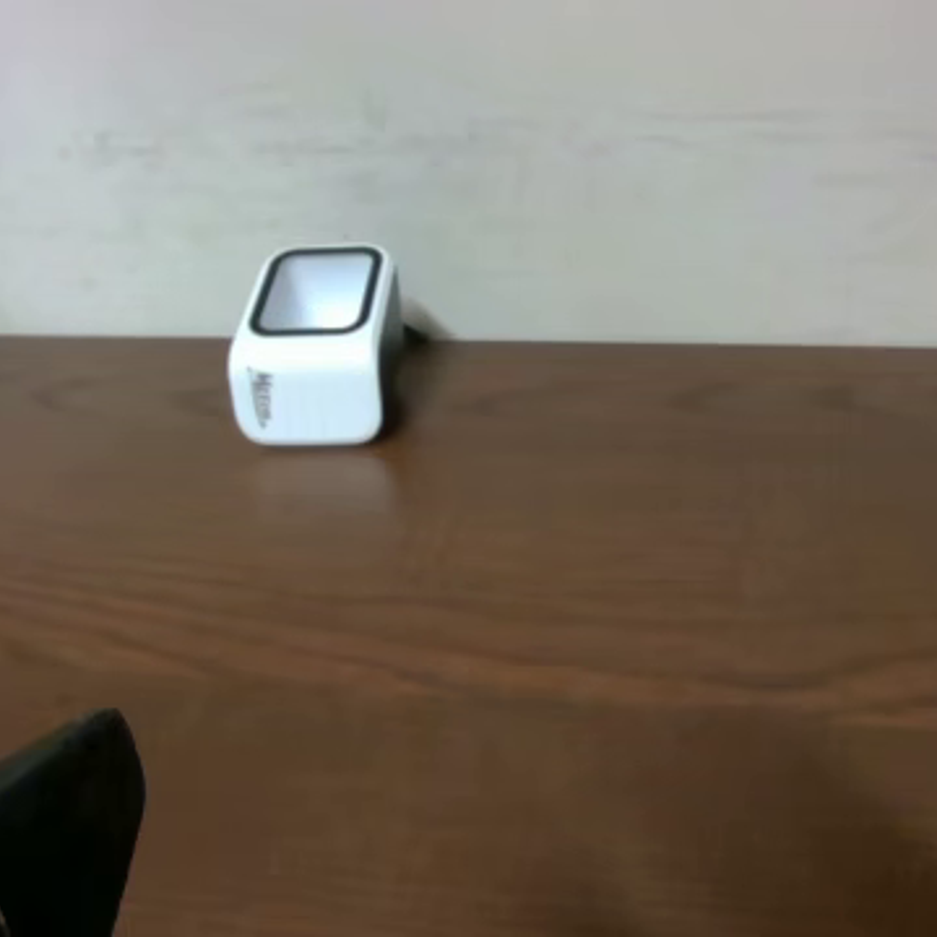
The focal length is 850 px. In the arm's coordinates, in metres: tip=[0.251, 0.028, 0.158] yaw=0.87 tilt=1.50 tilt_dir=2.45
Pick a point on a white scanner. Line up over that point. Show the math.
White scanner: at (321, 344)
Spot straight below the gripper: below the image
Gap right in the image ≈ -0.132 m
Gap up in the image ≈ 0.378 m
Image right, in the arm's axes = (cos(yaw), sin(yaw)) = (cos(0.87), sin(0.87)) = (0.645, 0.764)
Image up, in the arm's axes = (-sin(yaw), cos(yaw)) = (-0.764, 0.645)
Move = gap right × image right + gap up × image up = -0.132 × (0.645, 0.764) + 0.378 × (-0.764, 0.645) = (-0.374, 0.143) m
Target = tip + move = (0.251, 0.028) + (-0.374, 0.143) = (-0.123, 0.171) m
Length of the move = √((-0.374)² + 0.143²) = 0.400 m
Lined up before moving (within 0.02 m)? 0.400 ≥ 0.02, so no
